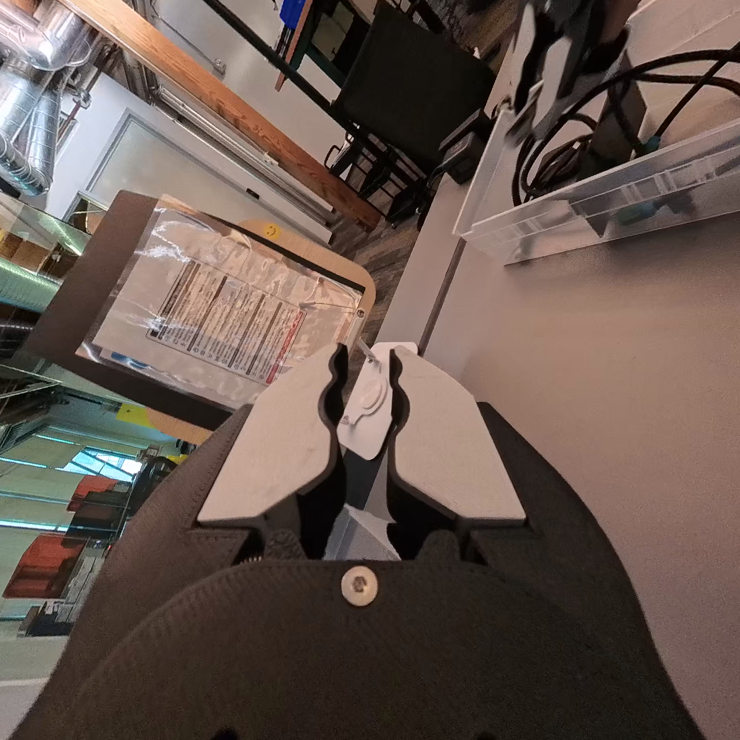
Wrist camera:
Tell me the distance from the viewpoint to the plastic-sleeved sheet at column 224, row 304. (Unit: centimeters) 44 centimeters
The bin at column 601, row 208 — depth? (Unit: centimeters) 31 centimeters
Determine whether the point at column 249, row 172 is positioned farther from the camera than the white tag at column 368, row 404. Yes
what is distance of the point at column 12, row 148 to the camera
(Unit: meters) 2.11 meters
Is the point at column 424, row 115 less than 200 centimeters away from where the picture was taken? Yes
